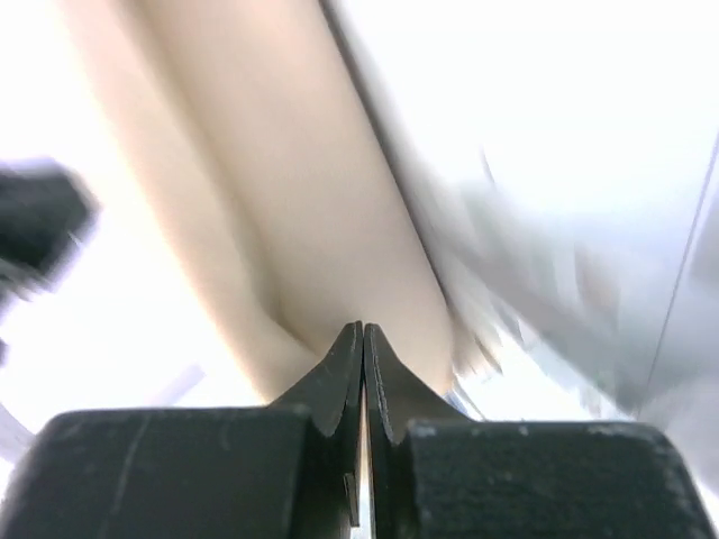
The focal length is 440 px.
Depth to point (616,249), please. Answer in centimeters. roughly 7.0 centimeters
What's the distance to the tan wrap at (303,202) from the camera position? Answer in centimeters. roughly 13.2 centimeters
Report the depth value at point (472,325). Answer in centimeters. roughly 19.2 centimeters
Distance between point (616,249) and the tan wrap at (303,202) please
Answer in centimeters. roughly 8.7 centimeters
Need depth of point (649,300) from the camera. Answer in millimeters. roughly 71 millimeters
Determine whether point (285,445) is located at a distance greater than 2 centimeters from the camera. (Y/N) Y
